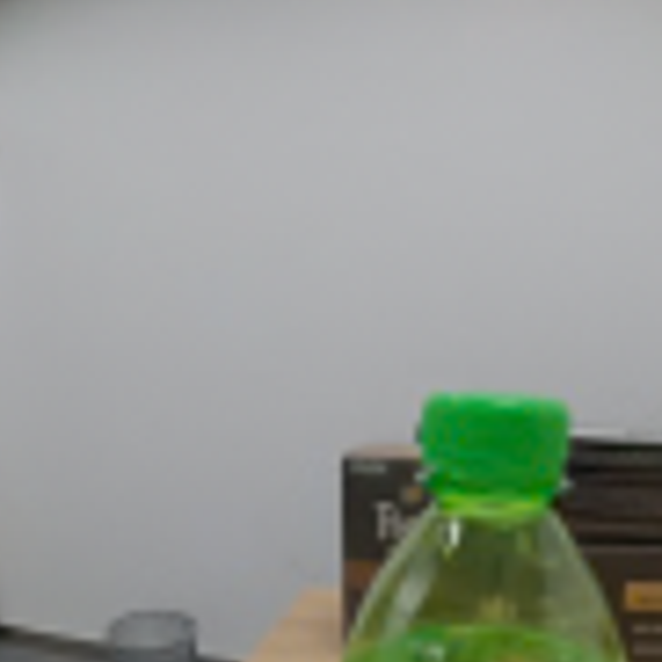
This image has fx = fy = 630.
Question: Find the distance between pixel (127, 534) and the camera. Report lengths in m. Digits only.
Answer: 1.876

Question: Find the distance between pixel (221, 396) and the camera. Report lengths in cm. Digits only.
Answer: 180.7

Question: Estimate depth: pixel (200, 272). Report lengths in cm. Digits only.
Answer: 185.6

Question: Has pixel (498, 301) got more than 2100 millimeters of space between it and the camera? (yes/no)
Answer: no

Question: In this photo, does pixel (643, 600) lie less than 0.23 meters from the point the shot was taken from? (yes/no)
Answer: no

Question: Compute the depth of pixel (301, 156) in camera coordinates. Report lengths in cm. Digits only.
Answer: 180.4

